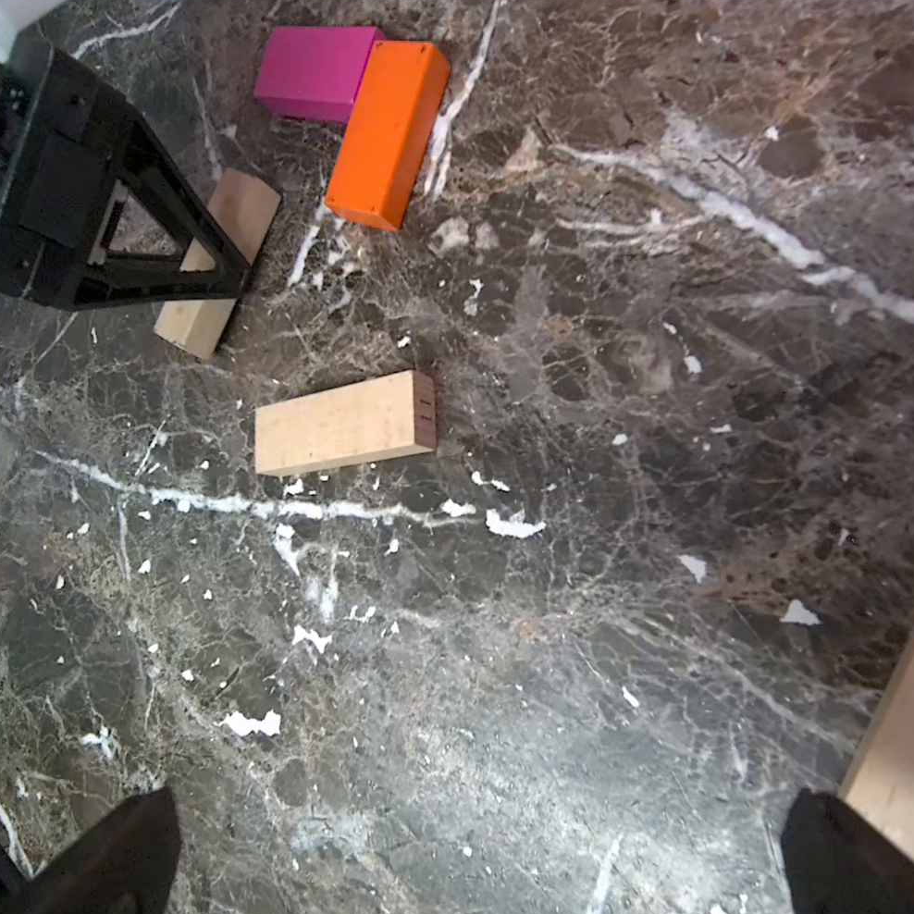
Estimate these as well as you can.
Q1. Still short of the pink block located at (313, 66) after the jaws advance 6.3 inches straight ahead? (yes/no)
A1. Yes

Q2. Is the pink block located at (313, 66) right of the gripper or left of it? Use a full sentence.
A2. In this image, the pink block located at (313, 66) sits on the gripper's left.

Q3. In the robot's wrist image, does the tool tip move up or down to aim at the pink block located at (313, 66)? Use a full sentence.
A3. In the wrist camera frame, the gripper points at the pink block located at (313, 66) by going up.

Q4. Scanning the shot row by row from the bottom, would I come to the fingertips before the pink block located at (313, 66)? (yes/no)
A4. Yes.

